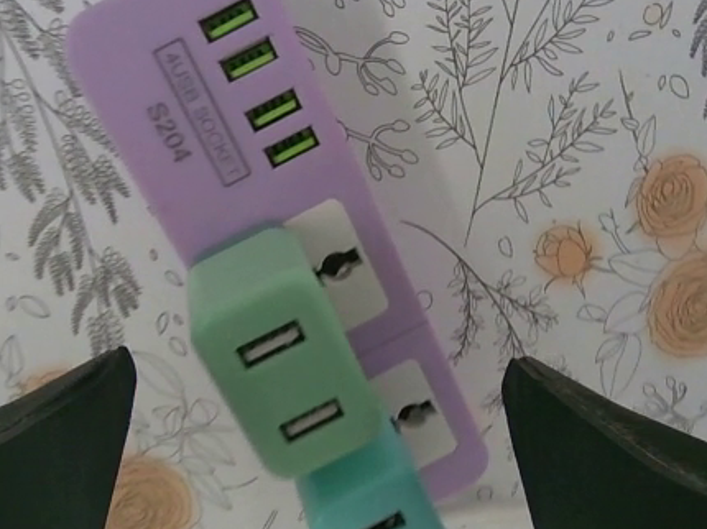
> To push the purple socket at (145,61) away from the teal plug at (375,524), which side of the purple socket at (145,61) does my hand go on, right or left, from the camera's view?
right
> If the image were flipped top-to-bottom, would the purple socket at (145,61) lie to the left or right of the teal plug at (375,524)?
left
